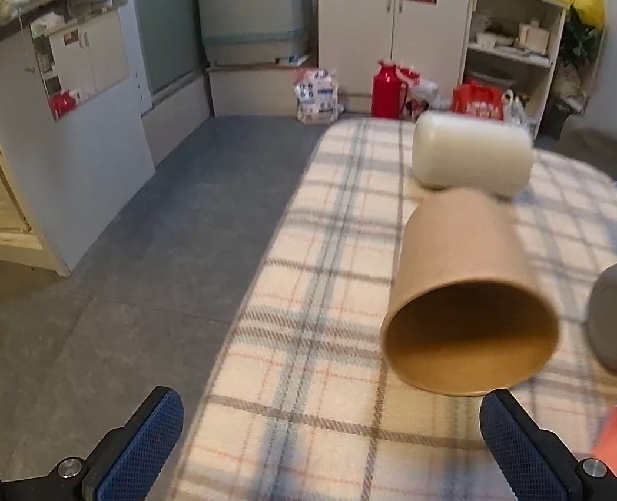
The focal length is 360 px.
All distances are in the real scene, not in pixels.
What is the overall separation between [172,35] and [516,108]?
1.612 metres

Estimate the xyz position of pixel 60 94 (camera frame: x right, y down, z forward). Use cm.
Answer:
(-74.7, -49.1, 83.0)

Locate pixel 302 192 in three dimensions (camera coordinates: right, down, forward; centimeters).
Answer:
(-0.6, -5.1, 31.7)

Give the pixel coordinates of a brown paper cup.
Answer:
[468,298]

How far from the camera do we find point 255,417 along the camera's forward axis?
17.1 cm

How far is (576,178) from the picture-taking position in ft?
1.149

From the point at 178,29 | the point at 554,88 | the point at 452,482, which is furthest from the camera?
the point at 554,88

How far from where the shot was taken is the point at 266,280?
0.241 meters

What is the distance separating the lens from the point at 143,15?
1146 mm

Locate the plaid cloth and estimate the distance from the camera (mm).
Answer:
[285,474], 149 mm

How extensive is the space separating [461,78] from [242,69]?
107.6cm

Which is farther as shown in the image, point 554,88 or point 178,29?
point 554,88

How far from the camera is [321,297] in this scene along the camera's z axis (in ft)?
0.752

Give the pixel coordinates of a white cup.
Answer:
(471, 159)

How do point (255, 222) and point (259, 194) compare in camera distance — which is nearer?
point (255, 222)

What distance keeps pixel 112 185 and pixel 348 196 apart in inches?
45.25

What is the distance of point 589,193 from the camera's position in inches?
12.82

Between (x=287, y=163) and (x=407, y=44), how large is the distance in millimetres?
848

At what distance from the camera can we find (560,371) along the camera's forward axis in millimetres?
177

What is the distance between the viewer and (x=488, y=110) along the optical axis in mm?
1447
